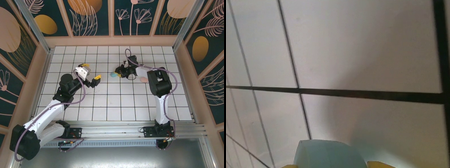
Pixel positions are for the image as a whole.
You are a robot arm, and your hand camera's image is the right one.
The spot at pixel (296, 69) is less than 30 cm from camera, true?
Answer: Yes.
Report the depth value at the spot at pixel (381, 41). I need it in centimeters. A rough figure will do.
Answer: 9 cm.
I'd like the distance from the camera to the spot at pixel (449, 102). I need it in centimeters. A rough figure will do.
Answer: 8 cm.
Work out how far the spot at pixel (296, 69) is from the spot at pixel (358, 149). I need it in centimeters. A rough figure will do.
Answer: 7 cm.
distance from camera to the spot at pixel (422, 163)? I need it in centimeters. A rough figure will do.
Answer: 9 cm.
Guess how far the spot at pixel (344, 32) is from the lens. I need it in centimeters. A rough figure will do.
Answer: 10 cm.
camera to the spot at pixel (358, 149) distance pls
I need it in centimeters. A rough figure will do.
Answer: 12 cm.
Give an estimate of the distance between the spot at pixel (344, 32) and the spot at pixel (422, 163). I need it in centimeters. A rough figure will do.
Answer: 6 cm.
